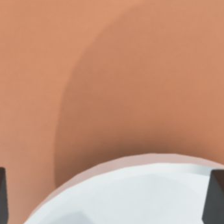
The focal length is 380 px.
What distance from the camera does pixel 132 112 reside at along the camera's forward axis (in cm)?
13.6

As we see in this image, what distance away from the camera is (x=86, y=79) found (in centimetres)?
13.0

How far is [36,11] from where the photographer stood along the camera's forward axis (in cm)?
11.9

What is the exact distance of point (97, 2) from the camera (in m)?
0.12

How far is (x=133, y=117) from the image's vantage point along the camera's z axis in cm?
13.7

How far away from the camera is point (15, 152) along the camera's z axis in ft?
0.46

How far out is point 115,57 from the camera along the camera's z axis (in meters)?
0.13

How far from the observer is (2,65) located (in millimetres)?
126

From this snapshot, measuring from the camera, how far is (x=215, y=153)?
5.75 inches
